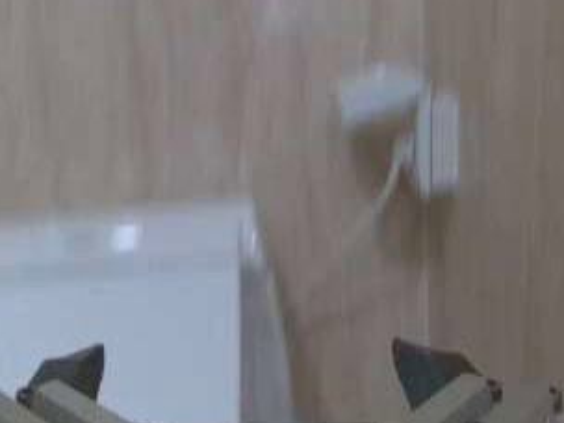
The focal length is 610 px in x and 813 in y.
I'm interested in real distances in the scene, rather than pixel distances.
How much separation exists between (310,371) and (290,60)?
0.36 meters

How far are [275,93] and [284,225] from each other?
0.15 m

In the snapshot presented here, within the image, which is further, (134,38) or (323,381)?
(323,381)

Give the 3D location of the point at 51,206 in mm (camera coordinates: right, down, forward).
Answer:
(-334, -6, 830)

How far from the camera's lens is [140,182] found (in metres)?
0.85

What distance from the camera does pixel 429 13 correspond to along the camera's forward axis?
83.5cm

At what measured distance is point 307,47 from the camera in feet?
2.78

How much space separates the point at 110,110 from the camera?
32.82 inches

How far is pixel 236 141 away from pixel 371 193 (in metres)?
0.20

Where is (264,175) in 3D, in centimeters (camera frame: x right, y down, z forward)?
(-2.8, -4.2, 87.1)

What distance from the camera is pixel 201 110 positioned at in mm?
846

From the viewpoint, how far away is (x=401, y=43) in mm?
845

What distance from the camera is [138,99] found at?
2.741 ft

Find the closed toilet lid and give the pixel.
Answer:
(75, 299)

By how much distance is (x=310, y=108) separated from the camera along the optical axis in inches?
33.90

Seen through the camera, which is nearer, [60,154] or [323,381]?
[60,154]

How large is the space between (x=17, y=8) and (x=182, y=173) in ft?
0.96
